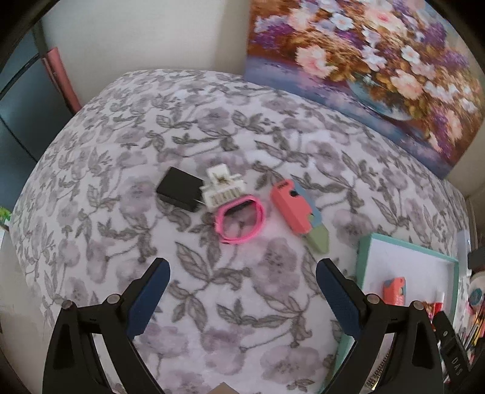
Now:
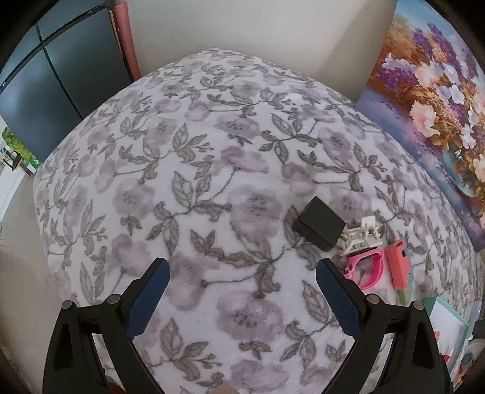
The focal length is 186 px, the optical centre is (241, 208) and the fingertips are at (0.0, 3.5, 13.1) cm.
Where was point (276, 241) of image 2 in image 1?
[150, 213]
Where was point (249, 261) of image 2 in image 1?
[132, 233]
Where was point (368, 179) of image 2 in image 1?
[245, 136]
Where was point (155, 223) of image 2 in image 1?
[79, 224]
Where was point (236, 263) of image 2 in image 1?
[124, 238]
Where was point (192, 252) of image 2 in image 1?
[99, 237]
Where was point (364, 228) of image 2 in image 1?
[212, 177]
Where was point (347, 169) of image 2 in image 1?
[221, 135]
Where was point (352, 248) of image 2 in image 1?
[214, 202]
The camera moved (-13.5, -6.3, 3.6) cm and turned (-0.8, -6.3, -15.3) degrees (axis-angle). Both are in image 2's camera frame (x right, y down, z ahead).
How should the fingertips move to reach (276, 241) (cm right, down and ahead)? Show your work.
Match in image 1: (150, 213)
Lens distortion: too large to triangulate
Estimated depth ≈ 20.9 cm
Right of the camera ≈ 4.1 cm
Down from the camera ≈ 3.8 cm
Offset = (right, down, depth) - fingertips = (4.1, 3.8, 20.9) - (0.0, 3.5, 13.1) = (4.1, 0.3, 7.8) cm
Between the fingers? no
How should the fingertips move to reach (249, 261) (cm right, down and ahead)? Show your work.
Match in image 1: (132, 233)
Lens distortion: too large to triangulate
Estimated depth ≈ 20.0 cm
Right of the camera = (x - centre x) * depth / focal length = (249 - 241) * 20.0 / 186 = 0.9 cm
Down from the camera = (y - centre y) * depth / focal length = (261 - 208) * 20.0 / 186 = 5.7 cm
Offset = (right, down, depth) - fingertips = (0.9, 5.7, 20.0) - (0.0, 3.5, 13.1) = (0.9, 2.2, 6.9) cm
Between the fingers? no
